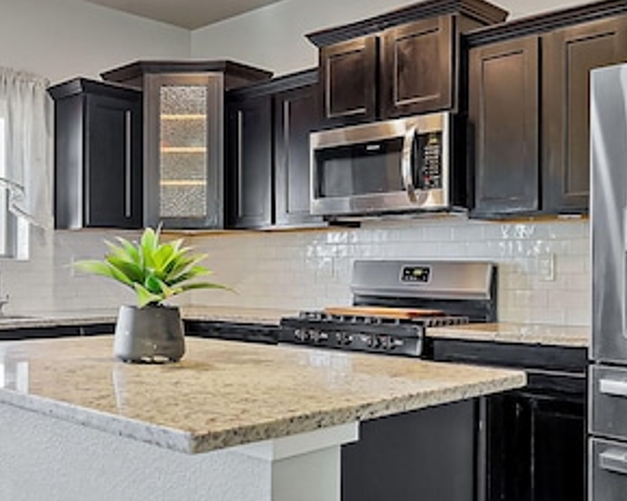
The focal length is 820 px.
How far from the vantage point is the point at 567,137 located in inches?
133

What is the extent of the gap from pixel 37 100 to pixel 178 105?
82 centimetres

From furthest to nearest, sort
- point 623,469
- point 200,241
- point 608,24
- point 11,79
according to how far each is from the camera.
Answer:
point 200,241 > point 11,79 > point 608,24 > point 623,469

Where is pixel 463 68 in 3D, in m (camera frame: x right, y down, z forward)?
(0.68, -0.82, 3.75)

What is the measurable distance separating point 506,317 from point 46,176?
9.13ft

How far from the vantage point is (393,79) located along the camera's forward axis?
397 cm

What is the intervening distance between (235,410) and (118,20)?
14.7 feet

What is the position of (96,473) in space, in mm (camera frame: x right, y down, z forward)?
(-471, 487, 1785)

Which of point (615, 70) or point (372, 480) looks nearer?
point (372, 480)

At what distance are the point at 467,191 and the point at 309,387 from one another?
7.44 ft

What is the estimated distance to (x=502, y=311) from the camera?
3.95m

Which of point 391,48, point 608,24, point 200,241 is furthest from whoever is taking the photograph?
point 200,241

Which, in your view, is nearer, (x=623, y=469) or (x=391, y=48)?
(x=623, y=469)

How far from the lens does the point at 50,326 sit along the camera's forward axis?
169 inches

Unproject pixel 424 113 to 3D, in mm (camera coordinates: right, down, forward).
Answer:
(515, -631, 3826)

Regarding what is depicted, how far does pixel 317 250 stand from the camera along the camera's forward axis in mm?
4905

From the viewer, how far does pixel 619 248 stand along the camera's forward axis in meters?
2.59

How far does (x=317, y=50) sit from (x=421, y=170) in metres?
1.28

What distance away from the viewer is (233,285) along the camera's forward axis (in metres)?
5.51

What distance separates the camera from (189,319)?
189 inches

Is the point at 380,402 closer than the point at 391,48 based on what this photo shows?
Yes

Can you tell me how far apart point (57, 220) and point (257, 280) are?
1273mm

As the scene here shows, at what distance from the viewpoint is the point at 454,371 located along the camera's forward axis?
191 cm
